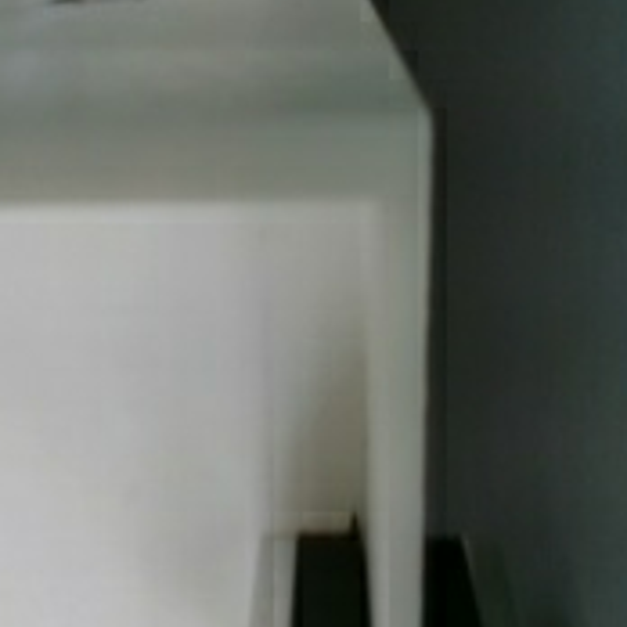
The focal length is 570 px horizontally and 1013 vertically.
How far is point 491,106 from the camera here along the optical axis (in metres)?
0.168

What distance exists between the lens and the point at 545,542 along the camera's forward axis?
199mm

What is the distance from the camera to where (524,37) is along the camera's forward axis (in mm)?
164

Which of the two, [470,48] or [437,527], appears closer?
[470,48]

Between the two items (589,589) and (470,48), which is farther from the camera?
(589,589)

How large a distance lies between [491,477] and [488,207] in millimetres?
54

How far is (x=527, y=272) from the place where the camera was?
0.178m

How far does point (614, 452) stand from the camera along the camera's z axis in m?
0.191

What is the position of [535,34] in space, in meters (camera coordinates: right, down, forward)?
(0.065, -0.046, 0.164)

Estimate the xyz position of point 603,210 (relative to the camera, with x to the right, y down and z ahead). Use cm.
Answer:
(9.0, -1.8, 17.4)

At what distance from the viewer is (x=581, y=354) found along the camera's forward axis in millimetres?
184

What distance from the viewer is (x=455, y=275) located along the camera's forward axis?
0.584 feet

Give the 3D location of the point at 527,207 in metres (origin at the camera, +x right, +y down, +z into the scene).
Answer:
(0.067, -0.019, 0.174)

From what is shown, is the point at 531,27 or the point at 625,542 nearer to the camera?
the point at 531,27

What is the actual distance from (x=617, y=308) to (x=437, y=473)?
6.5cm

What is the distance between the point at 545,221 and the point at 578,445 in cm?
4.7

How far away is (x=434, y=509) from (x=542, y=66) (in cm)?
8.9

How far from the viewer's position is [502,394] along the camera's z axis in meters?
0.187

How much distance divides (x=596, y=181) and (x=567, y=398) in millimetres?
42

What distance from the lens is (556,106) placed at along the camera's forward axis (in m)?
0.168
